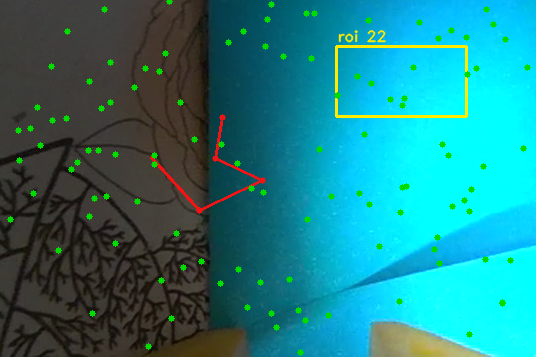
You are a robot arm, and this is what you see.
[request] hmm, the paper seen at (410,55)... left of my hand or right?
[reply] right
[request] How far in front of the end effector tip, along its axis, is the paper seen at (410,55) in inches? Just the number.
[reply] 1.2
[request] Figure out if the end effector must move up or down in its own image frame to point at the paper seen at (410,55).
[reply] up
